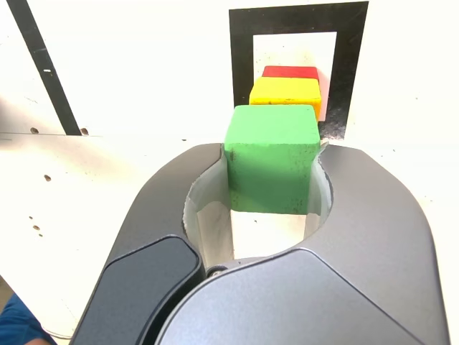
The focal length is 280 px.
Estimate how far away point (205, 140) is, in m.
0.276
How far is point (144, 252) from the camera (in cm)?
7.1
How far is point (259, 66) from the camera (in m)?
0.227
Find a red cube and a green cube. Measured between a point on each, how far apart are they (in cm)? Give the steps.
Red cube: pixel (290, 72), depth ~ 21.2 cm
Green cube: pixel (272, 157), depth ~ 10.8 cm
Offset in the image plane ~ 7.7 cm
Depth offset = 21.2 - 10.8 = 10.4 cm
Total distance = sqrt(offset in the image plane**2 + depth offset**2) = sqrt(7.7**2 + 10.4**2) = 12.9 cm
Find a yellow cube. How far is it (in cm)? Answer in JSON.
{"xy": [285, 90], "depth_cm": 16.5}
